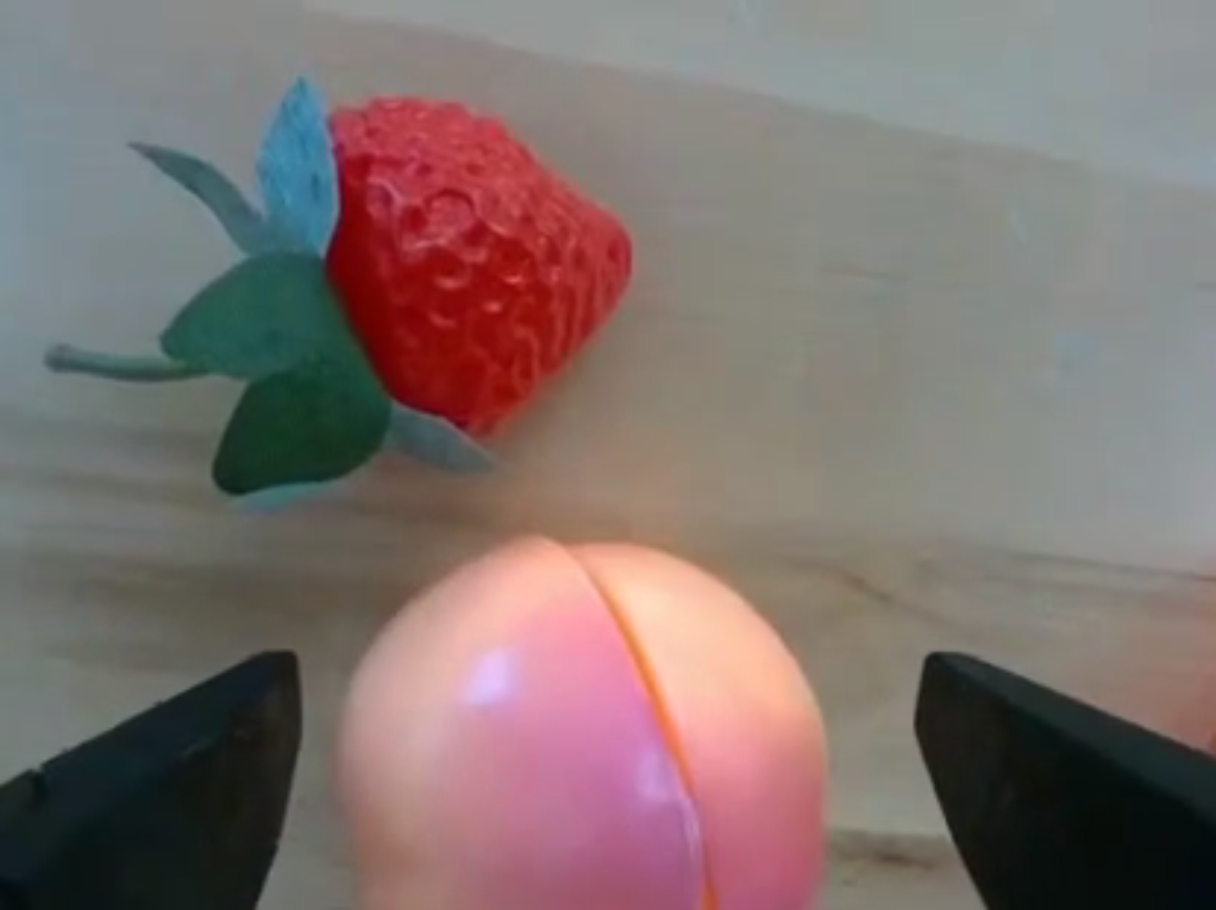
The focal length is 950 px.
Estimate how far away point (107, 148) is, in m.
0.098
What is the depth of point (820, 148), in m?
0.104
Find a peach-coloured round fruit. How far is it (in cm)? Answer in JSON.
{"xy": [580, 752], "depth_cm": 8.6}
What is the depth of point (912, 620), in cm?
12.2
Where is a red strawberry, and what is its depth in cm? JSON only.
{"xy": [474, 253], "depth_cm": 7.7}
